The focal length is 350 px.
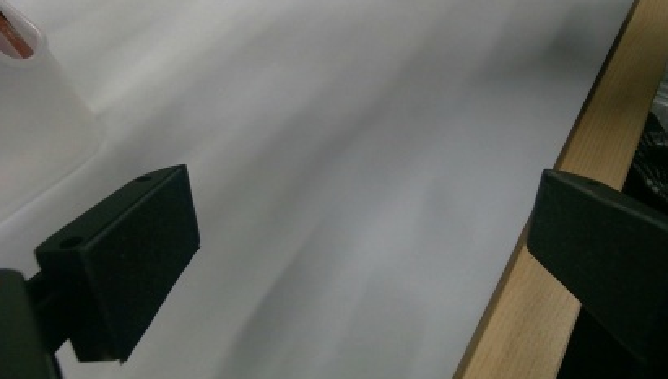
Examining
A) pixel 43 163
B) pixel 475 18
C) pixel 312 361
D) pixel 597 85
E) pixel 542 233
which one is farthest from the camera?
pixel 475 18

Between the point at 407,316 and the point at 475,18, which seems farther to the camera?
the point at 475,18

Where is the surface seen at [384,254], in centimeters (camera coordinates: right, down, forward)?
(2.0, 2.6, 13.9)

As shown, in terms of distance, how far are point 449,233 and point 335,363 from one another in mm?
66

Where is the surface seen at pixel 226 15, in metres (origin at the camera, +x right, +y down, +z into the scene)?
(-0.070, -0.113, 0.229)

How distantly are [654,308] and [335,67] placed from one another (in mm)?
173

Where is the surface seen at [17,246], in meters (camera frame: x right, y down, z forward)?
(-0.132, 0.024, 0.147)

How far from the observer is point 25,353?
45 mm

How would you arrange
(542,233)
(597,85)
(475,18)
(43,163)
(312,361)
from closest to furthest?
(542,233)
(312,361)
(43,163)
(597,85)
(475,18)

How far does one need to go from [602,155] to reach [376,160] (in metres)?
0.114

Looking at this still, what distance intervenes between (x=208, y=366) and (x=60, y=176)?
114 mm

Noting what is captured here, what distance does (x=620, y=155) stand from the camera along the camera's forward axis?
0.566 ft

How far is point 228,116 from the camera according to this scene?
7.15 inches

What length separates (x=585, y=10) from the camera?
0.711 feet

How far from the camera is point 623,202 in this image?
68 millimetres

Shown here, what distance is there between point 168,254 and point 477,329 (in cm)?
10.4

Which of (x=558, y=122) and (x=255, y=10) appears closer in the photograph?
(x=558, y=122)

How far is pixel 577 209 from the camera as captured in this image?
0.077m

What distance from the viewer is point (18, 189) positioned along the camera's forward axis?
150mm

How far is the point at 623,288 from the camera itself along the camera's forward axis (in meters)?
0.066

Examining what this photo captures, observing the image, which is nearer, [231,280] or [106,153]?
[231,280]

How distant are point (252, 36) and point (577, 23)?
198 mm

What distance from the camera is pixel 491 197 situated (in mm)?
151
